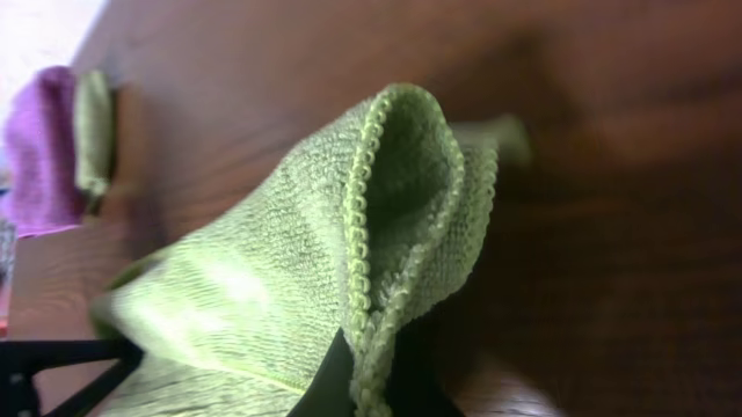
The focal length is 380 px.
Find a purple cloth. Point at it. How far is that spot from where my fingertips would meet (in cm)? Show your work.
Where the fingertips would meet: at (366, 344), depth ≈ 9.5 cm
Purple cloth: at (44, 202), depth ≈ 34.5 cm
Ahead = object depth - fingertip depth = 34.5 - 9.5 = 25.0 cm
Right of the fingertips ≈ -29.9 cm
Down from the fingertips ≈ -3.9 cm
Straight-line distance = √(ahead² + right² + down²) = √(25.0² + (-29.9)² + (-3.9)²) = 39.2 cm
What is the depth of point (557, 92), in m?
0.100
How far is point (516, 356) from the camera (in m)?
0.101
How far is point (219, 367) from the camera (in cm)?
18.4
